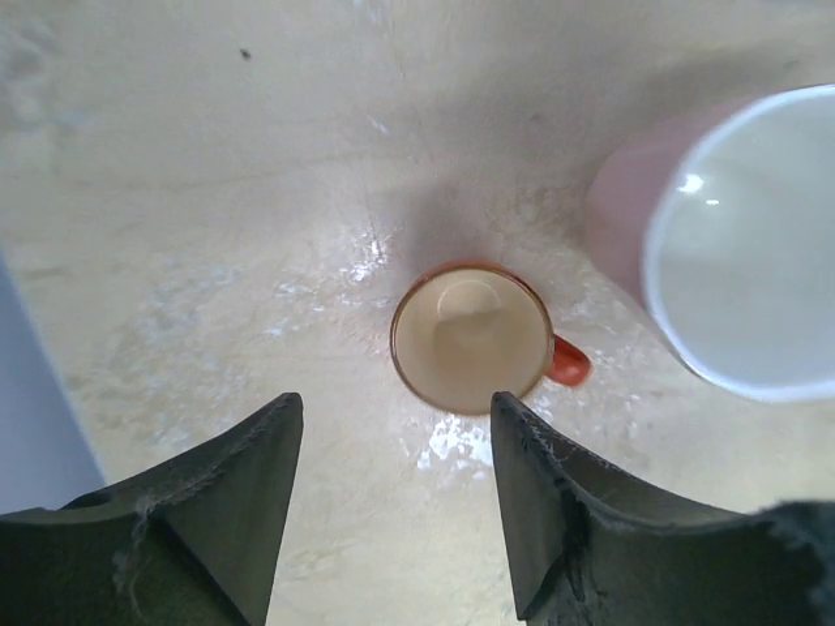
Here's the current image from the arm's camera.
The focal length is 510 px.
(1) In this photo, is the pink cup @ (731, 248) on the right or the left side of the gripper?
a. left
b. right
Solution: b. right
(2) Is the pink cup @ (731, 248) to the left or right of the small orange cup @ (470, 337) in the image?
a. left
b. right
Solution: b. right
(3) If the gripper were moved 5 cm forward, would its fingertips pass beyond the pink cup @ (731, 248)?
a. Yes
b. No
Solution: b. No
